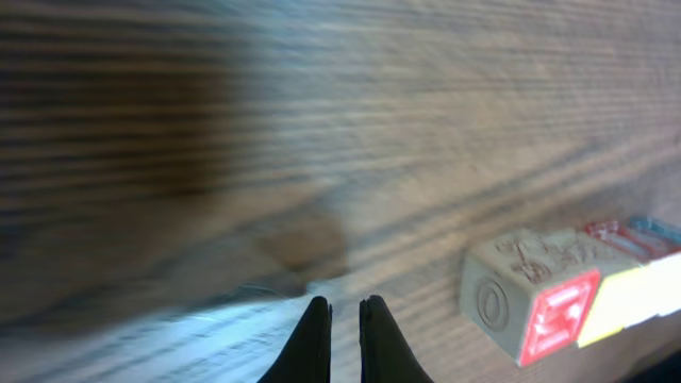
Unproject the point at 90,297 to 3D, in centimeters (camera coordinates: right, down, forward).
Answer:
(-5.8, 2.4, 7.9)

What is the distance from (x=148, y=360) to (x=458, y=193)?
10.3cm

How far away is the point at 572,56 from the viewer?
0.368 feet

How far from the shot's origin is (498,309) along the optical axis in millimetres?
116

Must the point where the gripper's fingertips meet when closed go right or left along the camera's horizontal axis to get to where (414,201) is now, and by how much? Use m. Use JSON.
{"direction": "right", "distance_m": 0.024}

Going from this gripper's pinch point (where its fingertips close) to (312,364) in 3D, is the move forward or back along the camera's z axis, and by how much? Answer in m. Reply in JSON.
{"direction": "back", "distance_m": 0.034}

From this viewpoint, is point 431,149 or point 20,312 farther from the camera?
point 431,149

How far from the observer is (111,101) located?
66 mm

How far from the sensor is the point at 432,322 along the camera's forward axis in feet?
0.445

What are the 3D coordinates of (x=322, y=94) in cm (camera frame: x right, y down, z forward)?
(-0.5, -2.4, 8.3)

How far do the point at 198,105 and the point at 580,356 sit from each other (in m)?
0.257

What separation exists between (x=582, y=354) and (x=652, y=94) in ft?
0.529

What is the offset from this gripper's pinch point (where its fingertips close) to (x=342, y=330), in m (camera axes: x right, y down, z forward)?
(0.001, 0.013, 0.021)

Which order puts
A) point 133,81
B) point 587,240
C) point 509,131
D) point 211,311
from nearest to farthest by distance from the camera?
point 133,81, point 211,311, point 509,131, point 587,240

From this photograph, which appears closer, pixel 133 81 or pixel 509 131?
pixel 133 81

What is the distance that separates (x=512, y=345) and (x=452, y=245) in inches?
1.46

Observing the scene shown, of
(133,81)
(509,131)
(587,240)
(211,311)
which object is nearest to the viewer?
(133,81)

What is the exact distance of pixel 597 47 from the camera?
0.378ft

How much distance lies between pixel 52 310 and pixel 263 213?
0.166 ft

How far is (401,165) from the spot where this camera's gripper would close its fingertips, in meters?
0.046

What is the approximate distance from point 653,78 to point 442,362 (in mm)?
144

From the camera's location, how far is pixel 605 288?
11.9 cm

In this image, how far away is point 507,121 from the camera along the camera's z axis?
0.111 metres

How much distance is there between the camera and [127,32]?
6.3 cm

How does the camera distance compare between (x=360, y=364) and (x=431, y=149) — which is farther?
(x=360, y=364)

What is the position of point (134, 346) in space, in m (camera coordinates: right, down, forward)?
(-0.053, 0.039, 0.088)

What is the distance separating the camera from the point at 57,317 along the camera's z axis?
7.7 cm
